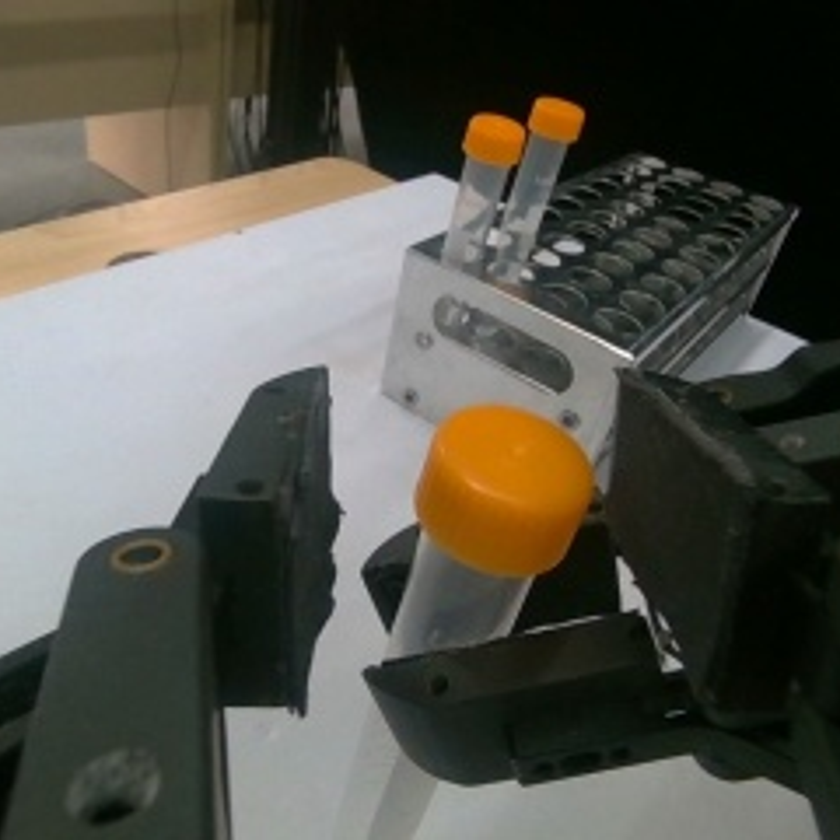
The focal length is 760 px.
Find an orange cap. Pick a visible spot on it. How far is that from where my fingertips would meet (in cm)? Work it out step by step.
Where the fingertips would meet: pixel (463, 463), depth ≈ 11.2 cm
Orange cap: pixel (505, 474), depth ≈ 9.0 cm
Ahead = object depth - fingertip depth = 9.0 - 11.2 = -2.2 cm
Right of the fingertips ≈ 0.3 cm
Down from the fingertips ≈ 0.0 cm
Straight-line distance = sqrt(ahead^2 + right^2 + down^2) = sqrt((-2.2)^2 + 0.3^2 + 0.0^2) = 2.2 cm
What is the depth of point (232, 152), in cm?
178.1
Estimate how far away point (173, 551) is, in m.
0.070
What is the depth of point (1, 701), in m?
0.066
